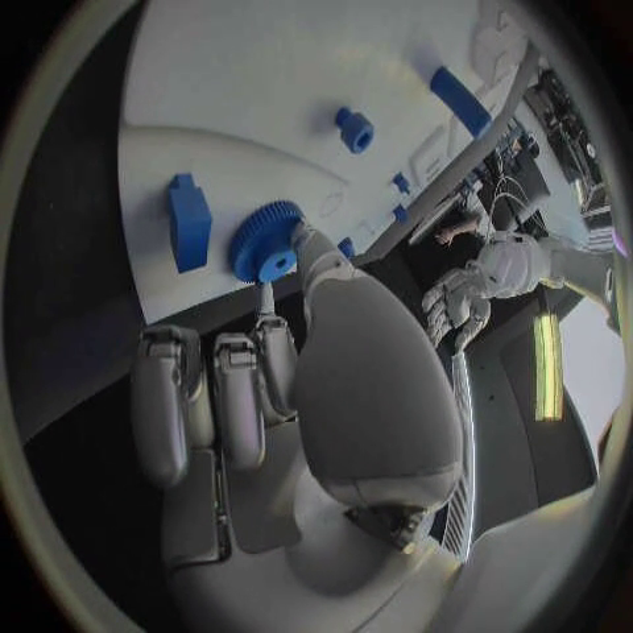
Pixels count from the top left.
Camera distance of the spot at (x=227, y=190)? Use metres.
Roughly 0.074 m
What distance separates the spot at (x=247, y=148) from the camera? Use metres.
Roughly 0.062 m
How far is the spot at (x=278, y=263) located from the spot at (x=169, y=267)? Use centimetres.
Roughly 7.4 cm
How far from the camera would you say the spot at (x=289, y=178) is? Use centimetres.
Roughly 9.4 cm
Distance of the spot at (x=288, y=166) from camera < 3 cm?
No
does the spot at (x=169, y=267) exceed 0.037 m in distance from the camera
Yes
